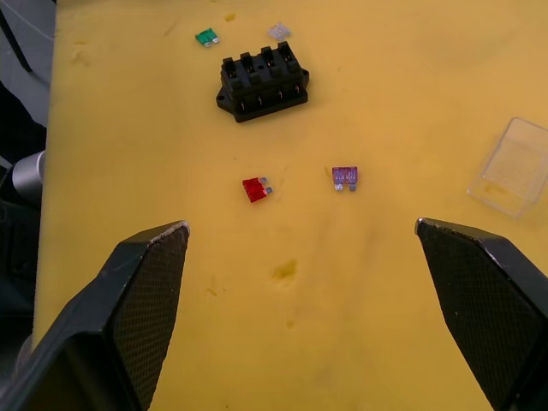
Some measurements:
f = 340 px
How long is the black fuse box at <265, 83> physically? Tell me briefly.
Roughly 7.8 centimetres at its longest.

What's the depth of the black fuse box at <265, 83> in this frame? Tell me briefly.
Roughly 26.6 centimetres.

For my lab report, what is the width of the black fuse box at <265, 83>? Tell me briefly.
Looks like 5.0 centimetres.

